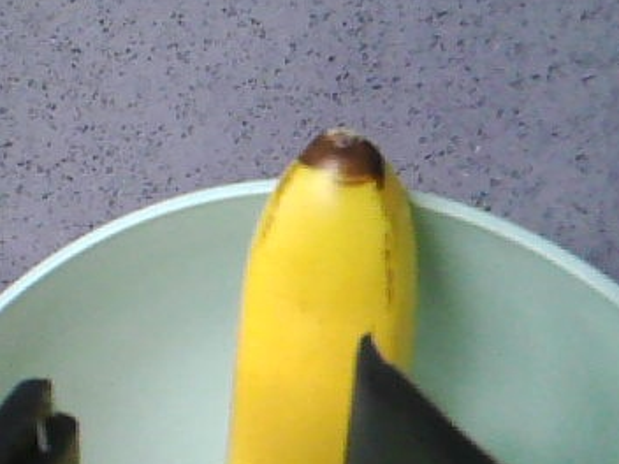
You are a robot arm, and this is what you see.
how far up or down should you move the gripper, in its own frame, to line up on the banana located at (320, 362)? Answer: down: 2.3 cm
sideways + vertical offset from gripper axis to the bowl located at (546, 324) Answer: right: 7.4 cm; down: 2.2 cm
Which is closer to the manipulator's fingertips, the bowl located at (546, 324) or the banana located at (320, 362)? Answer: banana
